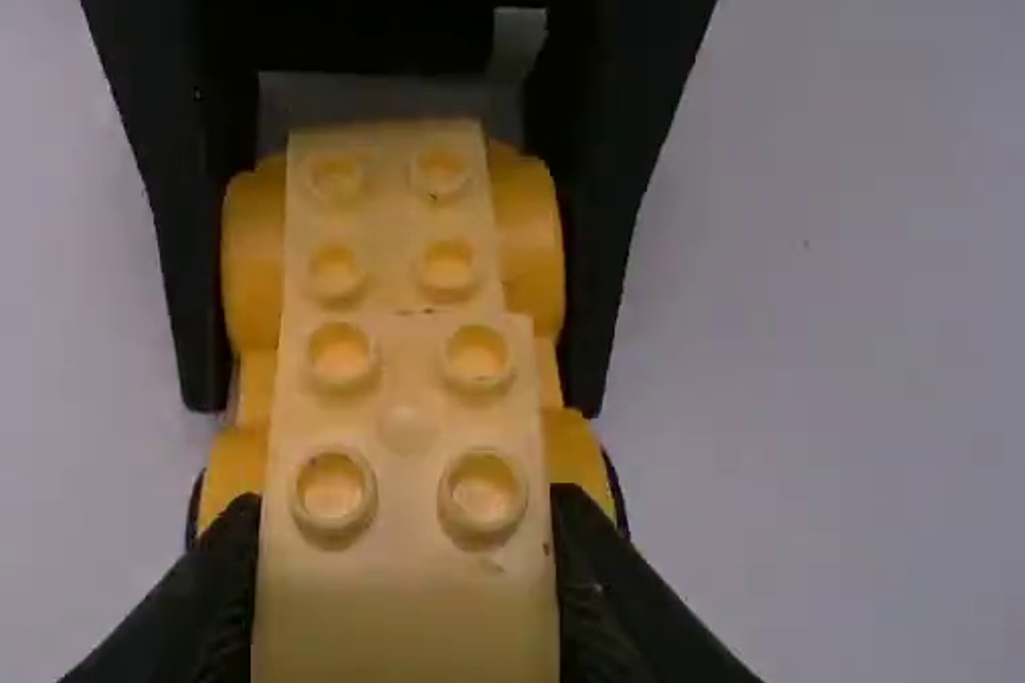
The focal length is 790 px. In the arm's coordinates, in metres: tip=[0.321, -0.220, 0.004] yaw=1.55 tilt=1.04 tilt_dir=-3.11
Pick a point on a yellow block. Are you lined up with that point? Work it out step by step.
Yellow block: pixel (409, 615)
Going straight down, the gripper lands at: (409, 534)
Gap right in the image ≈ 0.000 m
Gap up in the image ≈ -0.010 m
Image right, in the arm's axes = (cos(yaw), sin(yaw)) = (cos(1.55), sin(1.55)) = (0.021, 1.000)
Image up, in the arm's axes = (-sin(yaw), cos(yaw)) = (-1.000, 0.021)
Move = gap right * image right + gap up * image up = 0.000 * (0.021, 1.000) + (-0.010) * (-1.000, 0.021) = (0.010, 0.000) m
Goal = tip + move = (0.321, -0.220) + (0.010, 0.000) = (0.331, -0.220) m
Length of the move = sqrt(0.010^2 + 0.000^2) = 0.010 m
Lined up (within 0.02 m)? 0.010 < 0.02, so yes
